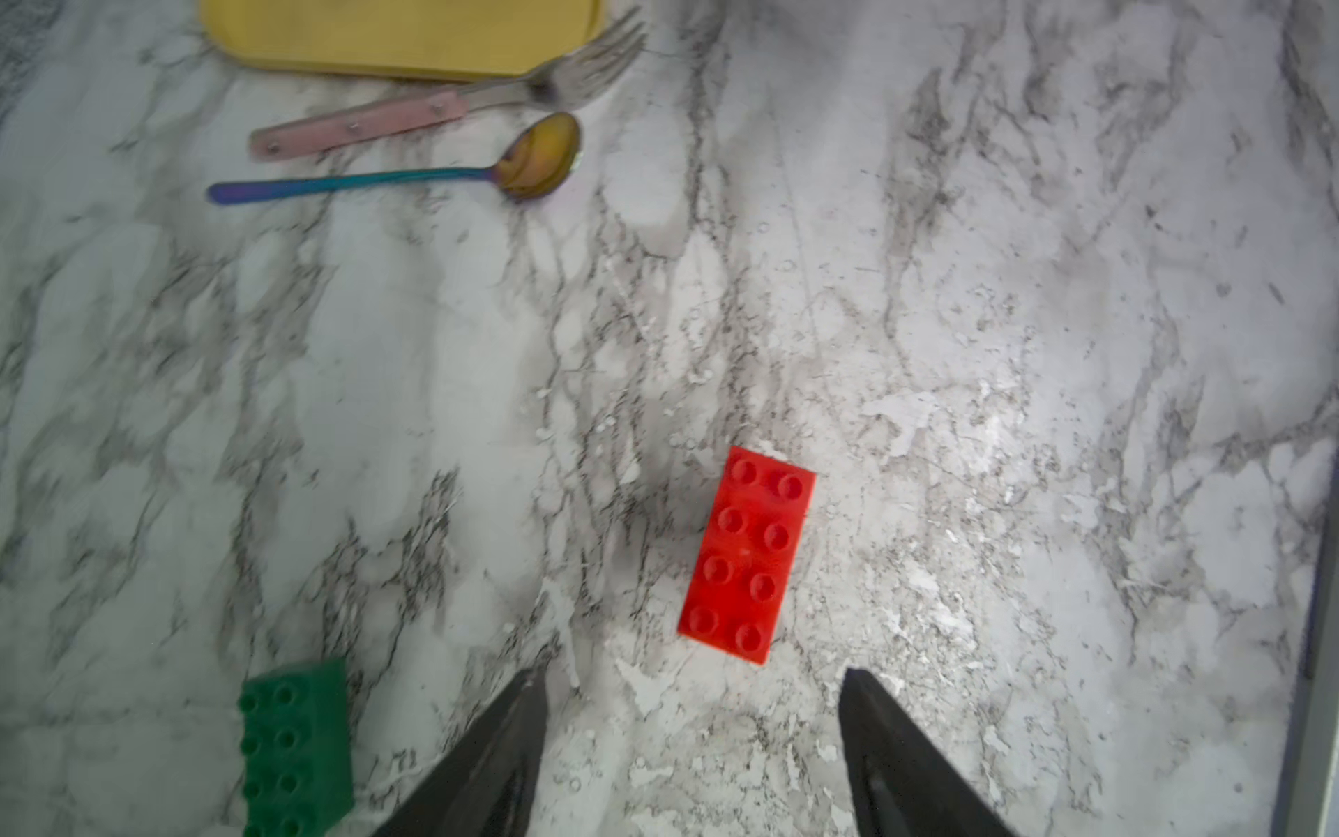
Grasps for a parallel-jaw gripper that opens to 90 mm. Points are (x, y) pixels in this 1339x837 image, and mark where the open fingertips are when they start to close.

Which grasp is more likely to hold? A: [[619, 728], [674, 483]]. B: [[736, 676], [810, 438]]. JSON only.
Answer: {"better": "B", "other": "slips"}

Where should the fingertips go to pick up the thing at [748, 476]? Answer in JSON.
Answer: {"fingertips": [[672, 520], [804, 565]]}

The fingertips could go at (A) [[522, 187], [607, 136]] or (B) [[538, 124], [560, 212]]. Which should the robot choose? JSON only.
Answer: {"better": "B", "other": "finger_hits_object"}

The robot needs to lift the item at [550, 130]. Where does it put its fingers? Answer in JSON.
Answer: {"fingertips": [[454, 136], [616, 190]]}

